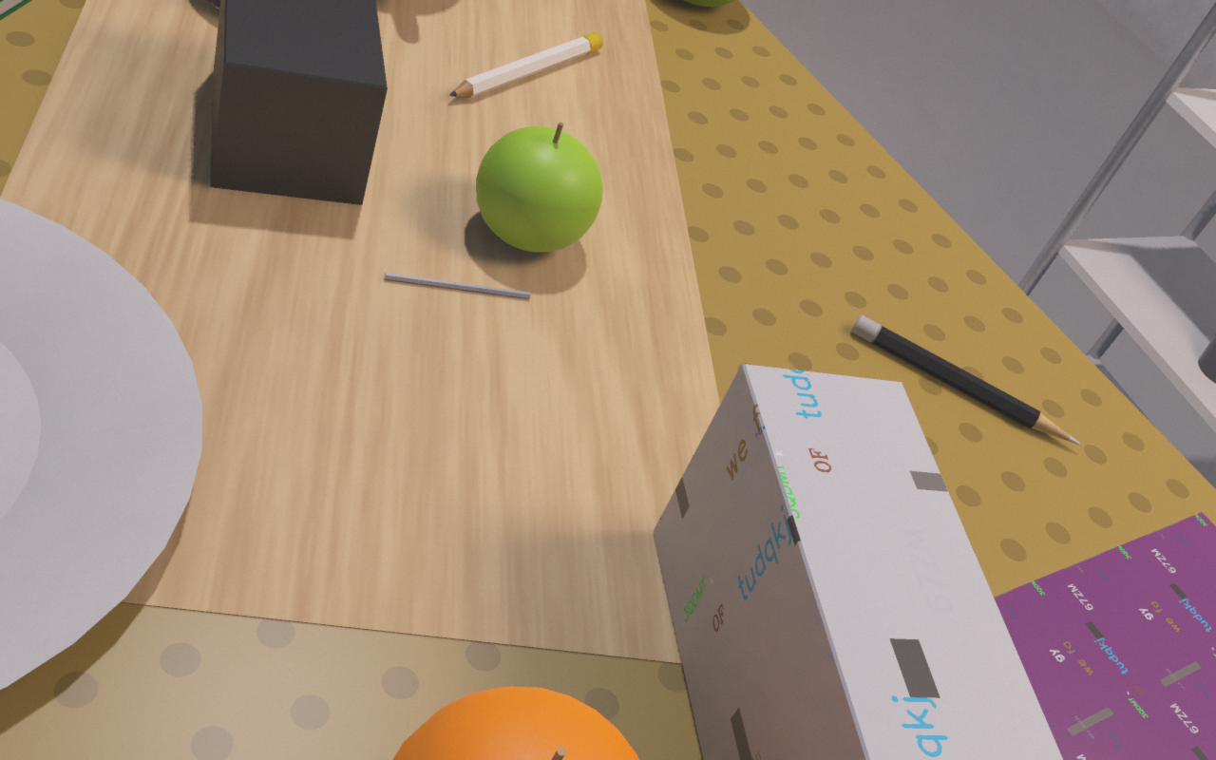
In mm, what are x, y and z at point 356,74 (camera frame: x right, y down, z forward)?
(-109, -133, 546)

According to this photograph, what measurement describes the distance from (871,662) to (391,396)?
0.769 ft

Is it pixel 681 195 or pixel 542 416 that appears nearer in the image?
pixel 542 416

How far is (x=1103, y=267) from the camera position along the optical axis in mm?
1518

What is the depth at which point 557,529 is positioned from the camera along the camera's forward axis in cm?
48.9

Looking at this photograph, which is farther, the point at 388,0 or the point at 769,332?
the point at 388,0

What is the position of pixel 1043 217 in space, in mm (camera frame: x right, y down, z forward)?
(874, -327, 2526)

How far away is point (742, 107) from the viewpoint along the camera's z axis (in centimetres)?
76.7

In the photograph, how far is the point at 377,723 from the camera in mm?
410

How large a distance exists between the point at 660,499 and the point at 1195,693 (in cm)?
22.3

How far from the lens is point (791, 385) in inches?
17.24

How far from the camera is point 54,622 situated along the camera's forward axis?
385 millimetres

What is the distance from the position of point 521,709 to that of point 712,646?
0.109m

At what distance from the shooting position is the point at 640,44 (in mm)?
783

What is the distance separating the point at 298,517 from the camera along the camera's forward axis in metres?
0.456

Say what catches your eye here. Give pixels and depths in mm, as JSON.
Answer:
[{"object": "pencil", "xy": [957, 377], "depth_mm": 627}]

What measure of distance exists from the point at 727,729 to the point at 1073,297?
2.110 metres

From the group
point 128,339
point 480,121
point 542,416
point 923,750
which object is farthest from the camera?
point 480,121
